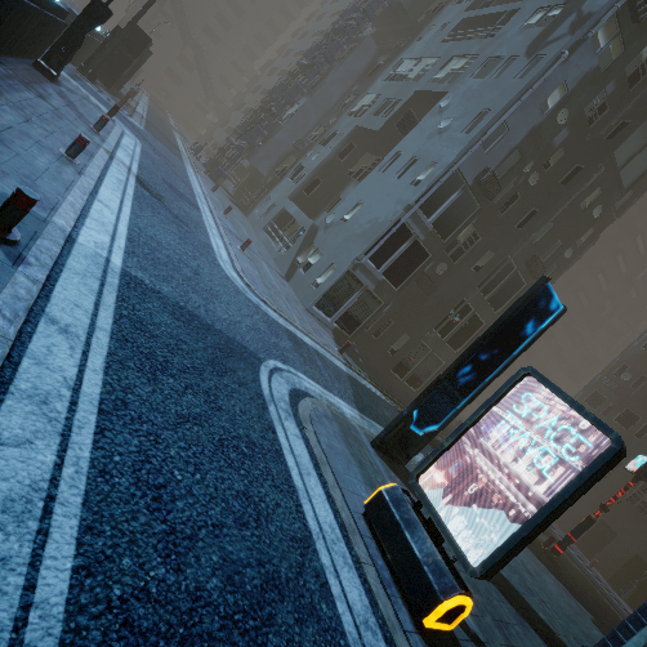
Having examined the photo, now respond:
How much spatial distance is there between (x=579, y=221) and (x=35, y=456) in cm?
2356

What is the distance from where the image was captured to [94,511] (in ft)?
10.5

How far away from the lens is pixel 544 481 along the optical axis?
30310 millimetres

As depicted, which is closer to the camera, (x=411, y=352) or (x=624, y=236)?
(x=411, y=352)

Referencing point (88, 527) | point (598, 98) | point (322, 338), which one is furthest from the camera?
point (598, 98)

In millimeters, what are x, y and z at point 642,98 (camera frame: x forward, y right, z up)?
(18843, 15645, 11033)

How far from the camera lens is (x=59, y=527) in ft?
9.61

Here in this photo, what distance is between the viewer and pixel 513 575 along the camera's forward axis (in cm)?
1019

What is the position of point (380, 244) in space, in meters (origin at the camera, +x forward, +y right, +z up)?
(16.50, 2.37, 3.25)

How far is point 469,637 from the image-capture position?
5.98m

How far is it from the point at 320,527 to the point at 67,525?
3.15 meters

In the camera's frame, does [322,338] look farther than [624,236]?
No

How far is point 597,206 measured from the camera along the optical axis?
785 inches

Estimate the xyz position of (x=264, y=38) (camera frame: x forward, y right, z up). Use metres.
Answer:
(69.18, -9.82, 48.80)

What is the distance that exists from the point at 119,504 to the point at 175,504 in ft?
1.83

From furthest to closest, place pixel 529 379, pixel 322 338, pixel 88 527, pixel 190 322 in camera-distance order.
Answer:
pixel 322 338 → pixel 190 322 → pixel 529 379 → pixel 88 527

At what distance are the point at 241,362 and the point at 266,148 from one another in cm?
2543

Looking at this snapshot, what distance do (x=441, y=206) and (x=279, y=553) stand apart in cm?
1573

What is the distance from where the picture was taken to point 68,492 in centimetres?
317

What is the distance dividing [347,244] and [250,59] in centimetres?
6869

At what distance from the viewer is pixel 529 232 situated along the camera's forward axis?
1934cm

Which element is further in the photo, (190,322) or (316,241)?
(316,241)

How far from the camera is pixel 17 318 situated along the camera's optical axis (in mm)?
4119
